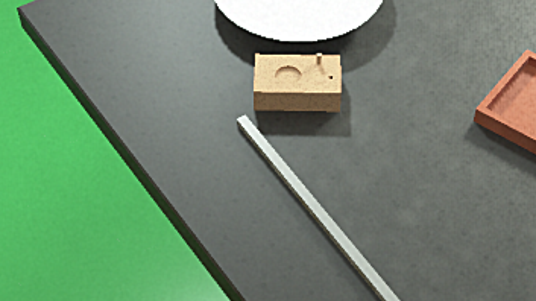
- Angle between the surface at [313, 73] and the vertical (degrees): 90
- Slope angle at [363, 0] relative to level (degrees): 31
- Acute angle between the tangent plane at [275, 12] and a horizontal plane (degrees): 0
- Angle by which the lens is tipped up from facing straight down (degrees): 39
